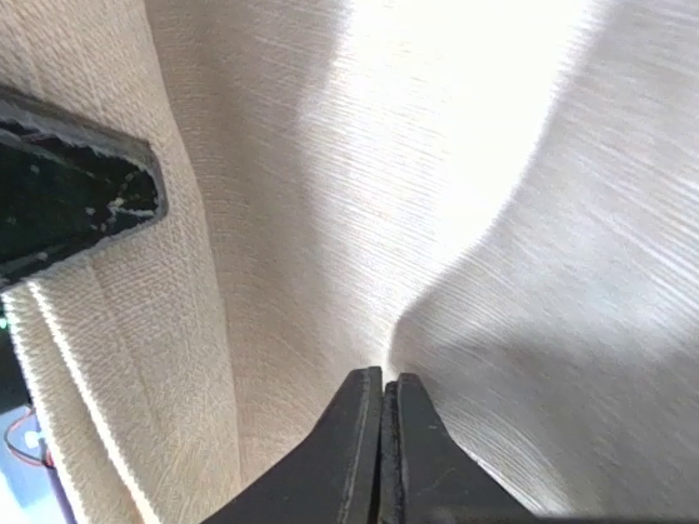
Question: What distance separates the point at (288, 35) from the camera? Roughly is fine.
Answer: 0.14 metres

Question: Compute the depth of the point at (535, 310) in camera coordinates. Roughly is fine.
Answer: 0.12 metres

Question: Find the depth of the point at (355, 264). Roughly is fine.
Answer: 0.15 metres

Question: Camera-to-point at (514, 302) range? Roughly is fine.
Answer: 0.12 metres

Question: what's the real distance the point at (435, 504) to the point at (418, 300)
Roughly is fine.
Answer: 0.06 metres

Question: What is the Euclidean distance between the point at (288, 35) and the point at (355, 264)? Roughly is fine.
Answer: 0.04 metres

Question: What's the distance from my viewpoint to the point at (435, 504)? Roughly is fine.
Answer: 0.08 metres

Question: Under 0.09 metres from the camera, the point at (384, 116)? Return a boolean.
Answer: false

